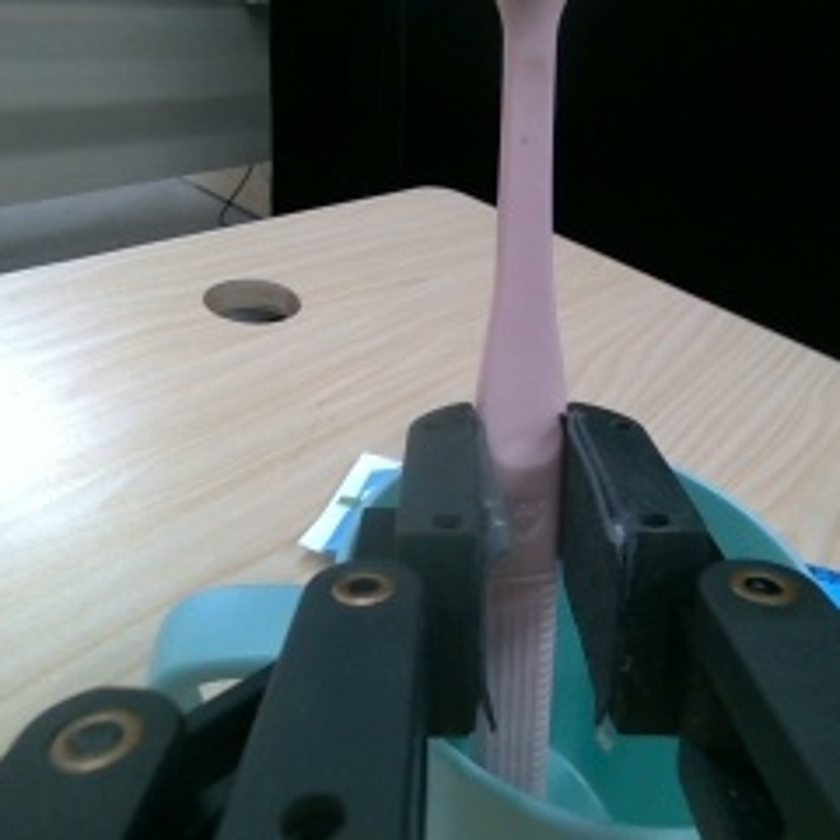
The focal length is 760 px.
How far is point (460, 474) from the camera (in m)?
0.080
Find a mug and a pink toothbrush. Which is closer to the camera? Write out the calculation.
Mug: at (614, 796), depth ≈ 18.7 cm
Pink toothbrush: at (523, 379), depth ≈ 8.5 cm
Compare the depths: 8.5 < 18.7
Answer: pink toothbrush
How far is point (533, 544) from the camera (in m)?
0.093
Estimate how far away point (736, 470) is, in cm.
34.6
